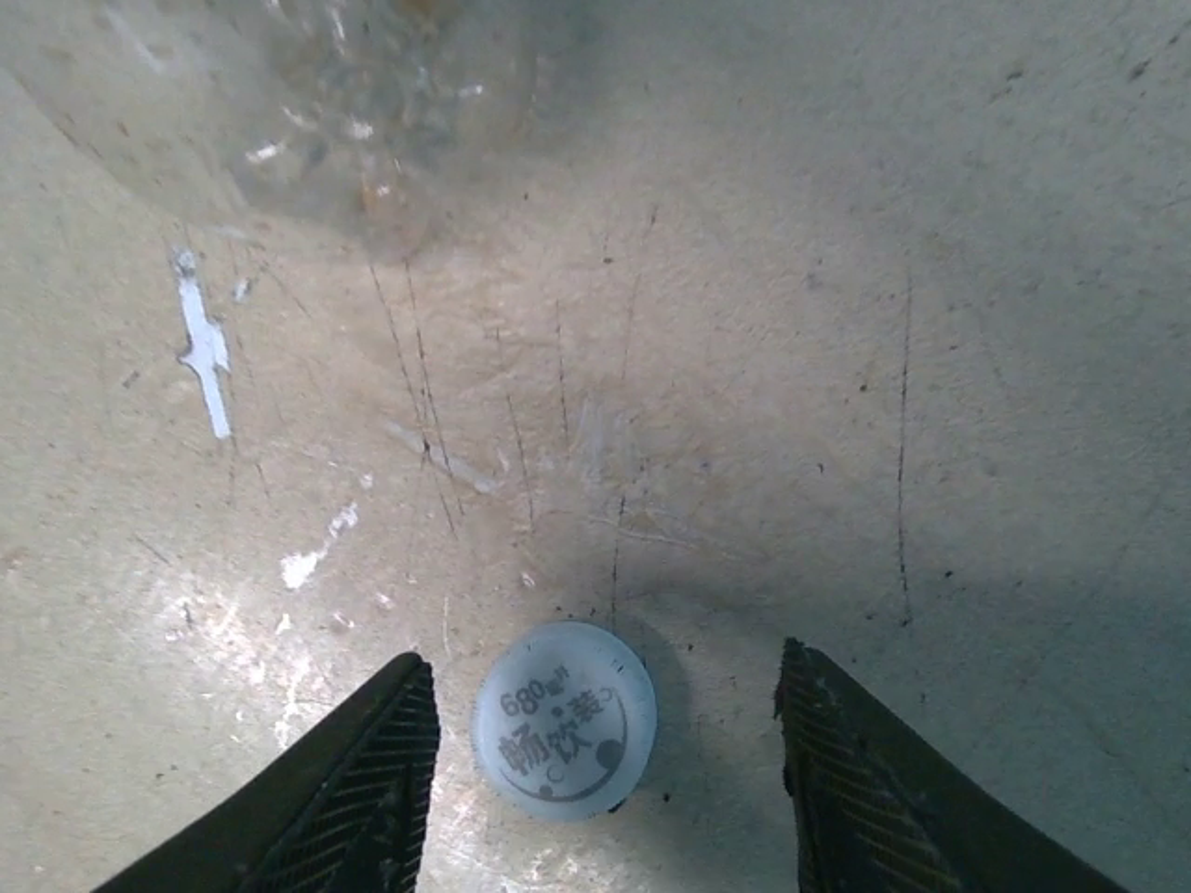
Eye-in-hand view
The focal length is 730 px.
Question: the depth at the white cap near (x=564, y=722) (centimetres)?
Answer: Estimated at 11.4 cm.

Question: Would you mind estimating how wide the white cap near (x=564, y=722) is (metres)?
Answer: About 0.029 m across.

